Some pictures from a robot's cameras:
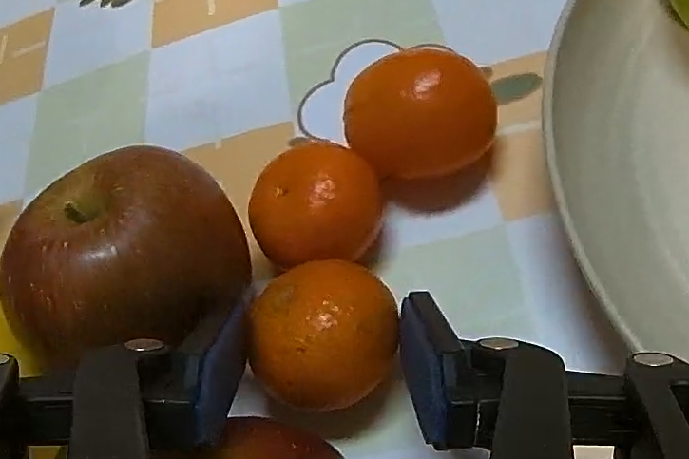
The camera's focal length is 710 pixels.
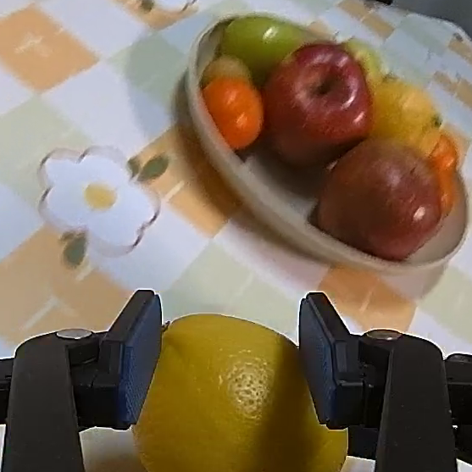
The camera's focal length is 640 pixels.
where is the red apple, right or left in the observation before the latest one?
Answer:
left
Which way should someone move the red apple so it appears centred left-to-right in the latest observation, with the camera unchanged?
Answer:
left
